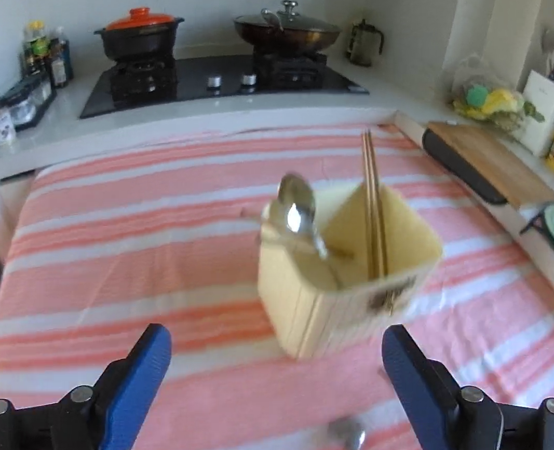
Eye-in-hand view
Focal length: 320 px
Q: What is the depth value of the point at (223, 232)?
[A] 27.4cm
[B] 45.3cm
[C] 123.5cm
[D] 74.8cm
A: [B] 45.3cm
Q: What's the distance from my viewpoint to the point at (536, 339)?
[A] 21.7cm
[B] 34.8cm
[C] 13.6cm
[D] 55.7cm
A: [B] 34.8cm
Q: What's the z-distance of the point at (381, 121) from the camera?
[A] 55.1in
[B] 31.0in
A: [B] 31.0in
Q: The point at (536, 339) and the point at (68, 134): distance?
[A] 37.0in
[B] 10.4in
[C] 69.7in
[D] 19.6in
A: [A] 37.0in
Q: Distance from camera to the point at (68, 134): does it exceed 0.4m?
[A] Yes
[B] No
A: [A] Yes
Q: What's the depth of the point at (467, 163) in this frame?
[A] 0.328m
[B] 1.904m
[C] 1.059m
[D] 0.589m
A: [D] 0.589m
